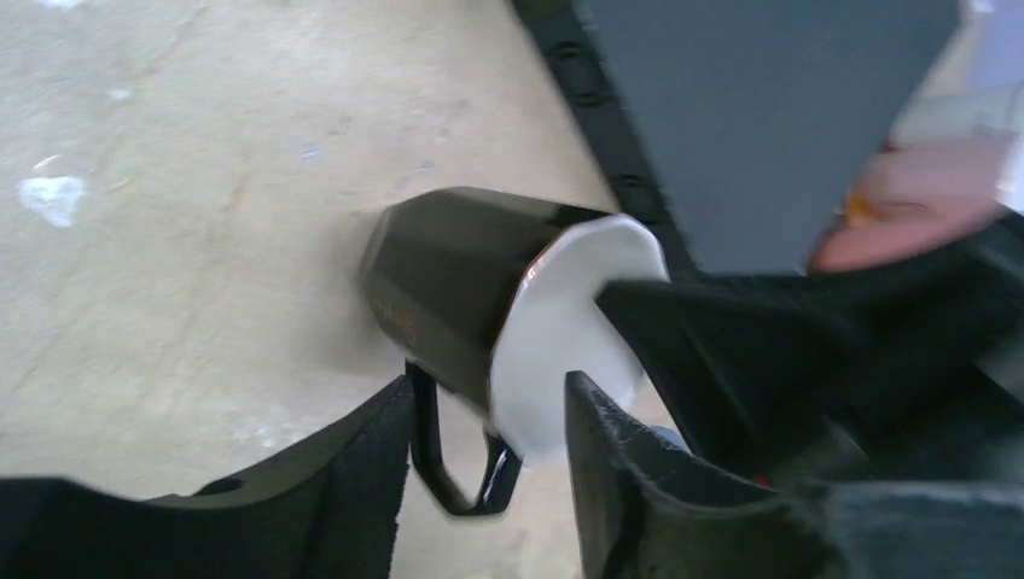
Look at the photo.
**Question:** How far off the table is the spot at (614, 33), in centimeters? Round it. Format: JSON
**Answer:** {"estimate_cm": 4}

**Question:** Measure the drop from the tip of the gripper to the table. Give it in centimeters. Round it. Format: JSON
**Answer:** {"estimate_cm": 12}

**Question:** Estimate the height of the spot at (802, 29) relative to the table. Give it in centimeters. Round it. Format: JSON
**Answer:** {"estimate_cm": 4}

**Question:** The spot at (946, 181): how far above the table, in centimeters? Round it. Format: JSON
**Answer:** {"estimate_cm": 8}

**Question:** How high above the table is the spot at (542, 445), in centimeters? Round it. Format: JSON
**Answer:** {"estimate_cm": 11}

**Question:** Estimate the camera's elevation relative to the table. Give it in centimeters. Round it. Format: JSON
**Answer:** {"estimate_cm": 24}

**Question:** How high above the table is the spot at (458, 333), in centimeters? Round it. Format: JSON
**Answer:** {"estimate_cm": 10}

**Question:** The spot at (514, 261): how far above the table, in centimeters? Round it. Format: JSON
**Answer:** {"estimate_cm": 11}

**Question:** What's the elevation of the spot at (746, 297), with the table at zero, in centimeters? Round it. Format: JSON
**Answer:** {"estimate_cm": 15}

